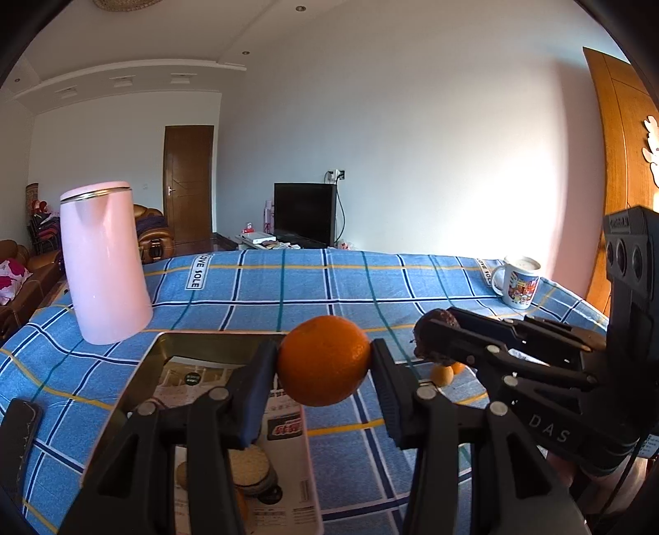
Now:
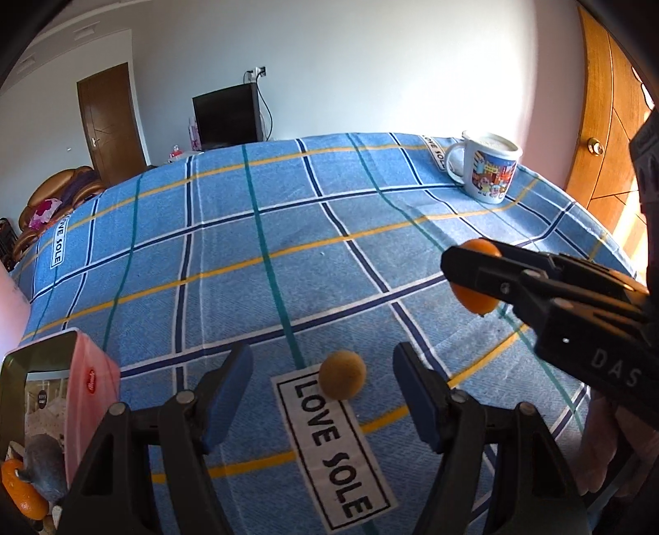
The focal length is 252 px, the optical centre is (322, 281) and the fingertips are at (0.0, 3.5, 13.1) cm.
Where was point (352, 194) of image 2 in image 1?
[432, 299]
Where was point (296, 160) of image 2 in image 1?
[398, 271]
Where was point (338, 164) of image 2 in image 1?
[424, 277]
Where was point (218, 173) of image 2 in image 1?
[347, 268]
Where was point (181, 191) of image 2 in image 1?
[320, 274]
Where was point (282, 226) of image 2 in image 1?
[393, 313]
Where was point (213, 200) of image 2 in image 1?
[345, 286]
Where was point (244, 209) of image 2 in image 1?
[366, 297]
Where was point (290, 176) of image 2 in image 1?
[394, 281]
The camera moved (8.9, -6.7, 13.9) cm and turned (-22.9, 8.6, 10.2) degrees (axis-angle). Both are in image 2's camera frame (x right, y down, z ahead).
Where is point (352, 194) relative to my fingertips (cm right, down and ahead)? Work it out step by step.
In image 1: (432, 299)
Lens distortion: too large to triangulate
Estimated depth ≈ 29.5 cm
Right of the camera ≈ 3.7 cm
Down from the camera ≈ -10.7 cm
Offset = (right, down, depth) - fingertips = (3.7, -10.7, 29.5) - (0.0, 3.5, 13.1) = (3.7, -14.2, 16.4) cm
Would the fingertips close on that exact spot? no
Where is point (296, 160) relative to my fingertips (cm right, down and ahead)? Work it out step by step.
In image 1: (398, 271)
Lens distortion: too large to triangulate
Estimated depth ≈ 30.1 cm
Right of the camera ≈ -3.3 cm
Down from the camera ≈ -15.8 cm
Offset = (right, down, depth) - fingertips = (-3.3, -15.8, 30.1) - (0.0, 3.5, 13.1) = (-3.3, -19.3, 17.0) cm
Would the fingertips close on that exact spot? no
